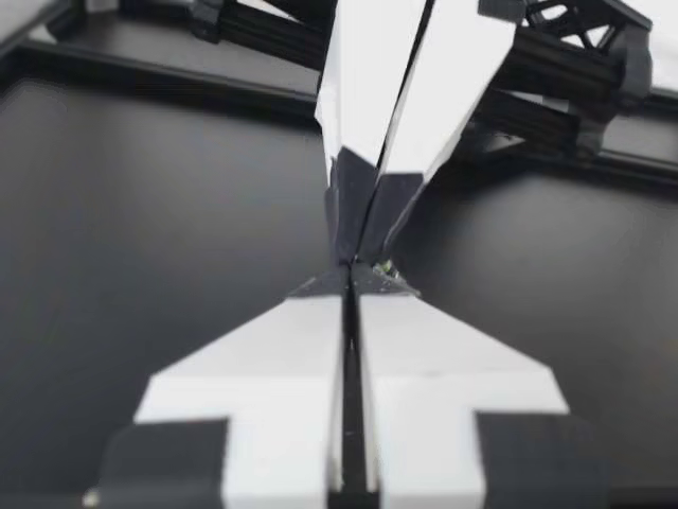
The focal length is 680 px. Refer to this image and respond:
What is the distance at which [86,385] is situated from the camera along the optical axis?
15.20 inches

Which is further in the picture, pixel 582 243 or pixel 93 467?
pixel 582 243

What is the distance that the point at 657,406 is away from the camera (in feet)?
1.371

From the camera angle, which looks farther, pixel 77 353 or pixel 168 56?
pixel 168 56

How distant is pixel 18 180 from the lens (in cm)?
52.3

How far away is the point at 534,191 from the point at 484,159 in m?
0.052

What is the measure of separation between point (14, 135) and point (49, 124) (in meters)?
0.031

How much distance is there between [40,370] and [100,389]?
0.126 ft

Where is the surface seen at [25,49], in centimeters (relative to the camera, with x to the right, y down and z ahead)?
(-32.1, -19.4, 64.8)

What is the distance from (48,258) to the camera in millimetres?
462

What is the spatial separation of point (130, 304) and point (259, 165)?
0.185 m

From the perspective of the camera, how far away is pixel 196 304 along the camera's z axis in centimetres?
44.3

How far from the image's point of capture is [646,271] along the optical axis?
0.520 metres

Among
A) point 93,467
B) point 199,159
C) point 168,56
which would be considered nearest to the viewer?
point 93,467

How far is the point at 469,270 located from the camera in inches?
19.65

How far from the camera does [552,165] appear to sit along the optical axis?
625 millimetres

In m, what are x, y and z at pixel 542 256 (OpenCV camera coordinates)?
(0.141, 0.004, 0.521)

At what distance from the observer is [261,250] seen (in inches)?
19.32

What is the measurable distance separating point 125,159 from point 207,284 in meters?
0.168

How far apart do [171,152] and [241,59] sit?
0.642 ft

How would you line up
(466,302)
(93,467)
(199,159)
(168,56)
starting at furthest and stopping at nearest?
(168,56), (199,159), (466,302), (93,467)

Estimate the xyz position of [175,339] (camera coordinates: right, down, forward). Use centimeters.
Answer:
(-11.4, 5.5, 41.9)

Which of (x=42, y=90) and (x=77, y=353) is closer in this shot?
(x=77, y=353)
